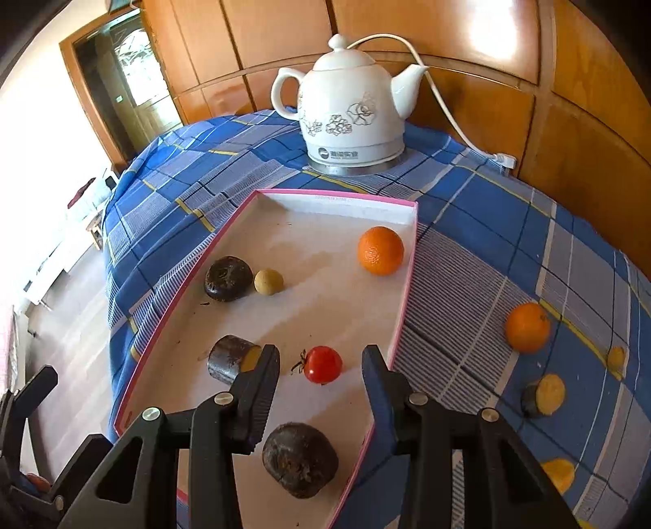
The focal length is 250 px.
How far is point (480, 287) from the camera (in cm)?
19.4
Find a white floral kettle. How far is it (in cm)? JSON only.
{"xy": [353, 111], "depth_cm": 24.3}
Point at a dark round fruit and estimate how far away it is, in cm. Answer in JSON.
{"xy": [299, 456], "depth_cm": 11.5}
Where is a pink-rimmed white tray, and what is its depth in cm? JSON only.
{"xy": [304, 234], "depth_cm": 25.8}
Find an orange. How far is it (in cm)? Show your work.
Pixel: (381, 250)
Opposite edges: (376, 274), (384, 227)
Span in pixels = √((384 − 376)² + (274 − 227)²) = 48 px
True span ≈ 3.9 cm
Distance from the camera = focal length × true span ÷ span in pixels = 250 × 3.9 ÷ 48 = 20.3 cm
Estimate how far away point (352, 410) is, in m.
0.153
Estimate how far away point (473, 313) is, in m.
0.183
